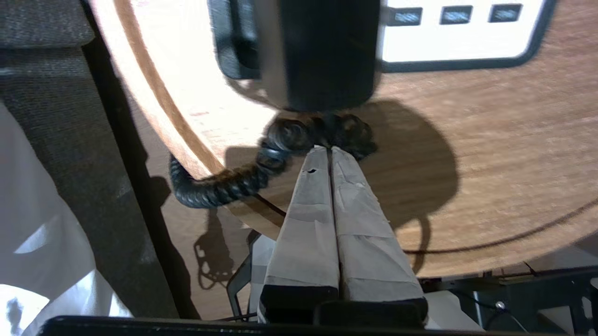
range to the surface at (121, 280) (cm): 59.6
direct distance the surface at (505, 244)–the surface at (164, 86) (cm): 25.5
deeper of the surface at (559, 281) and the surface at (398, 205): surface at (559, 281)
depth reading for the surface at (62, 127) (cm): 50.3
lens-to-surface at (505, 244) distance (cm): 21.9
